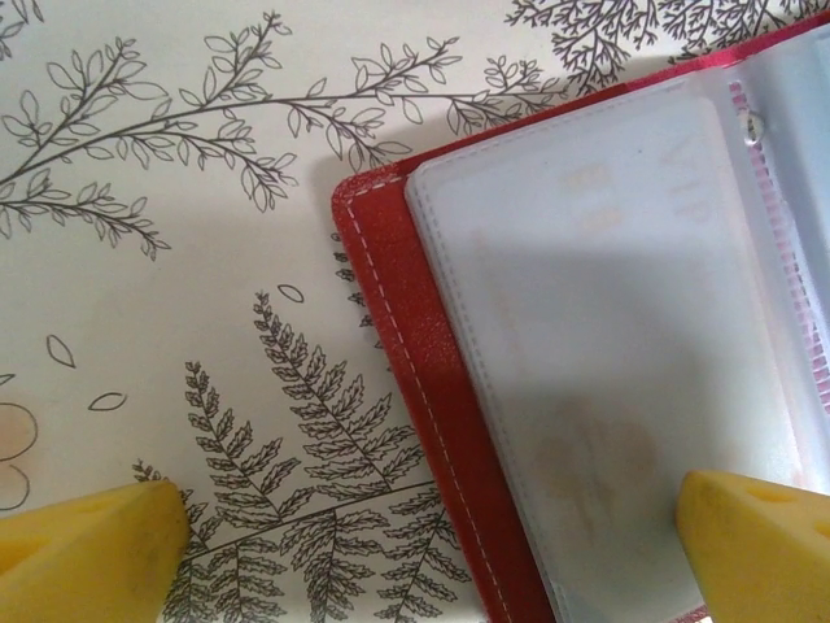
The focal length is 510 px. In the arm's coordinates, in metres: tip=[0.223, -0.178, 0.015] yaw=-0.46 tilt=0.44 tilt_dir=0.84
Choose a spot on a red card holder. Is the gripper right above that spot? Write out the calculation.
Red card holder: pixel (372, 217)
Going straight down, the gripper lands at: (428, 495)
Offset right in the picture: about -0.010 m
Offset up in the picture: about 0.051 m
Picture right, in the arm's axes = (cos(yaw), sin(yaw)) = (cos(-0.46), sin(-0.46)) = (0.896, -0.444)
Picture up, in the arm's axes = (-sin(yaw), cos(yaw)) = (0.444, 0.896)
Move = offset right * picture right + offset up * picture up = -0.010 * (0.896, -0.444) + 0.051 * (0.444, 0.896) = (0.014, 0.050) m
Target = tip + move = (0.223, -0.178) + (0.014, 0.050) = (0.237, -0.128) m
Distance to move = sqrt(0.014^2 + 0.050^2) = 0.052 m
Lined up (within 0.02 m)? 0.052 >= 0.02, so no
